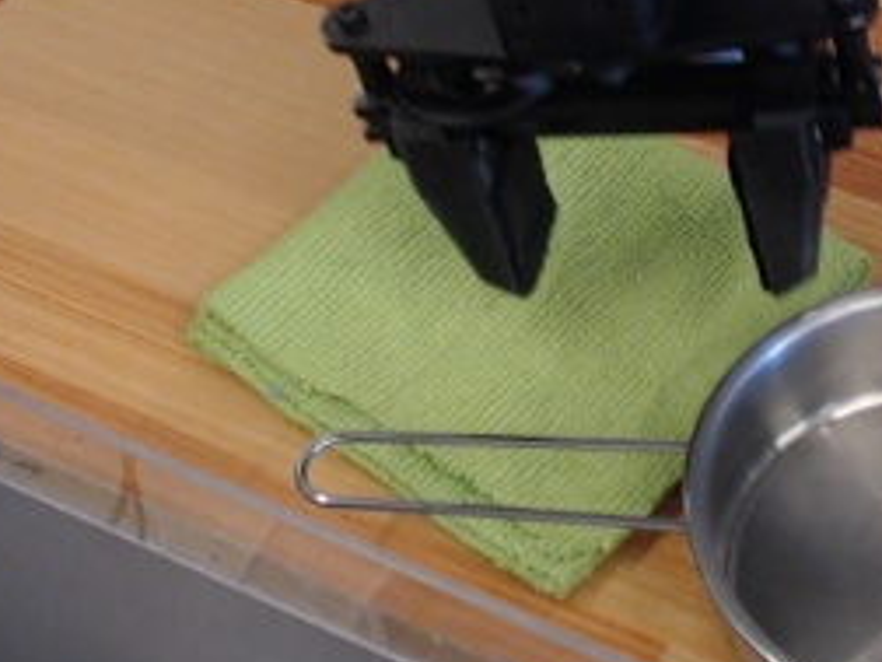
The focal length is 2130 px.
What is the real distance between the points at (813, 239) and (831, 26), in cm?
5.0
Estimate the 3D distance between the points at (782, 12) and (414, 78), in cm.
7.2
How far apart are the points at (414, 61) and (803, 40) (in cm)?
7.4
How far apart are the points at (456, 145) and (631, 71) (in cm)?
3.5
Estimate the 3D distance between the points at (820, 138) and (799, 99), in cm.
1.3
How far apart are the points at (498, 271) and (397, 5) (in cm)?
6.0
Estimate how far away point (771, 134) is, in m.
0.38
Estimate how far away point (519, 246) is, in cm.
42.2
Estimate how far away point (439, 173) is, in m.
0.40
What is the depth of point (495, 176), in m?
0.41
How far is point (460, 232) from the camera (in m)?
0.41
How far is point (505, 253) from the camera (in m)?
0.42
